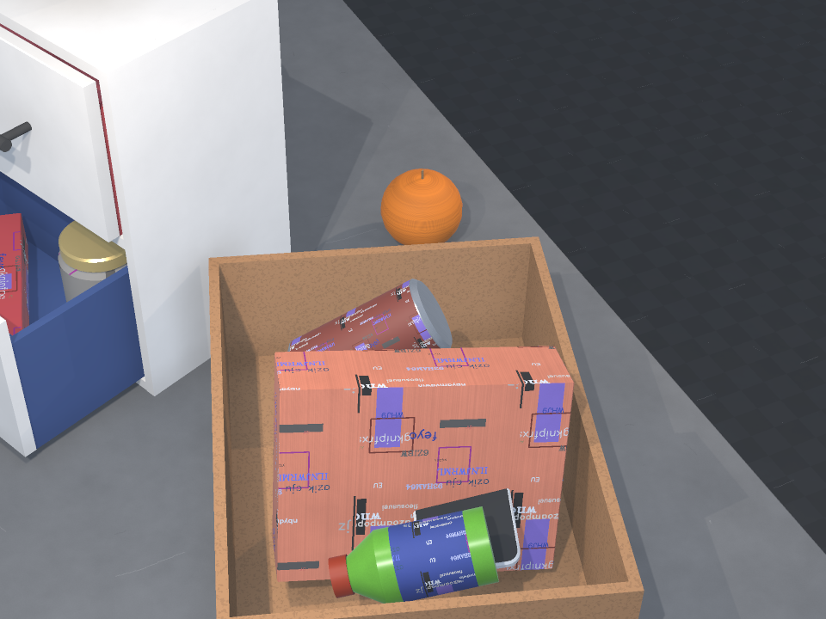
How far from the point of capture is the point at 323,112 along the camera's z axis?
1.65 m

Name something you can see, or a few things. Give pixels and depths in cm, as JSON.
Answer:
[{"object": "box", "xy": [413, 444], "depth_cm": 106.6}]

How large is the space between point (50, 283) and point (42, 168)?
0.23 meters

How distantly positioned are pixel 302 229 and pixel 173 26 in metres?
0.40

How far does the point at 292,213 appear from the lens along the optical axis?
150.7cm

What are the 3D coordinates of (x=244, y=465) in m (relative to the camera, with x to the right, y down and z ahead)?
(-0.147, 0.136, 1.235)

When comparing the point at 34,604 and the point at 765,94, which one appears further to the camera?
the point at 765,94

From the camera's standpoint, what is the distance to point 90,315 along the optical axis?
3.967 feet

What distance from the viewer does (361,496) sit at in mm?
1079

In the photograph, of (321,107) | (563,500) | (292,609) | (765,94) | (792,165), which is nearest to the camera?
(292,609)

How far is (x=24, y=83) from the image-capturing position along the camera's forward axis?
1.14 m

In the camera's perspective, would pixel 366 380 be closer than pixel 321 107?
Yes

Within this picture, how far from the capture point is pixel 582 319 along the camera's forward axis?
1.39 m

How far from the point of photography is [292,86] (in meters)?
1.69

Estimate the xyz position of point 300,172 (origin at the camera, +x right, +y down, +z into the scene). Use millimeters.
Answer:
(-124, -152, 1562)

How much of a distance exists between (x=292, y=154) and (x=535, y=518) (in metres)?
0.63

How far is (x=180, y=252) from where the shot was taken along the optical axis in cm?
123.4

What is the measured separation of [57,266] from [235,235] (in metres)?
0.24
